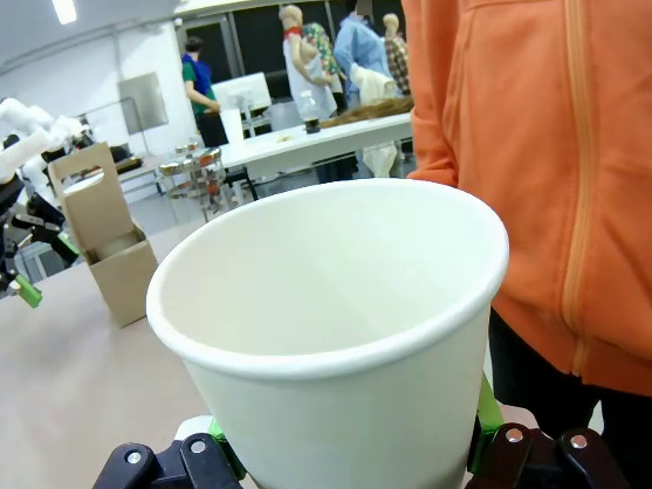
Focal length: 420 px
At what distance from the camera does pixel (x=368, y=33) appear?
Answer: 8.5 ft.
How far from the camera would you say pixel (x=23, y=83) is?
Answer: 15.2 ft.
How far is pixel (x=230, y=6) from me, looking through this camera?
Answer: 18.6 ft.
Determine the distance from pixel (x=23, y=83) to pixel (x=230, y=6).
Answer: 10.6 ft.
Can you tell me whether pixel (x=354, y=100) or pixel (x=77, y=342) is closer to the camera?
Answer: Pixel (x=77, y=342).
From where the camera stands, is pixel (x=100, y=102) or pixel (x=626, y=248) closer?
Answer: Pixel (x=626, y=248).
